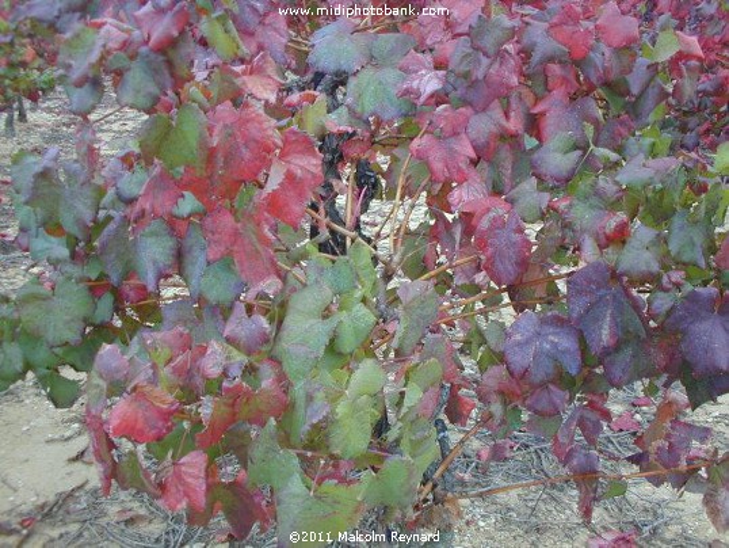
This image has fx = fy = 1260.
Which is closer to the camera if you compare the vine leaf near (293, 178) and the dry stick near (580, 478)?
The vine leaf.

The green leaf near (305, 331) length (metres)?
0.13 metres.

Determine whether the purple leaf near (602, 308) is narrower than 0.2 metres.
Yep.

